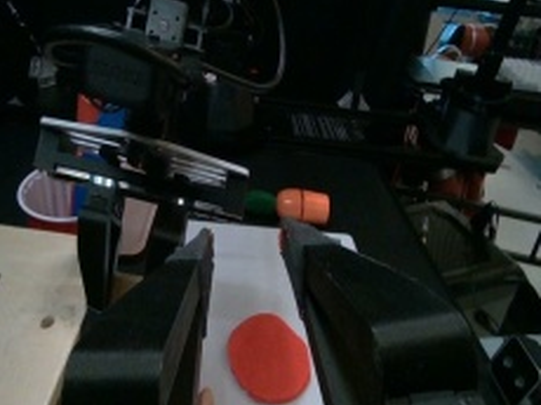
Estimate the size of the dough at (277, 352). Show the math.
True size ≈ 7.6 cm
Edge pixels: (242, 388), (297, 333)
Apparent size = √((297 - 242)² + (388 - 333)²) = 78 px
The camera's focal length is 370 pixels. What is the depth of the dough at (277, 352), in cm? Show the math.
Depth = focal length × true size / apparent size = 370 × 7.6 / 78 = 36.1 cm
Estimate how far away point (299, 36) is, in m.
0.87
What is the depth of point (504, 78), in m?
0.72
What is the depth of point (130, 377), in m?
0.07
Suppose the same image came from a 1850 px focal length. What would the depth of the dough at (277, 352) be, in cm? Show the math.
Depth = focal length × true size / apparent size = 1850 × 7.6 / 78 = 180.3 cm
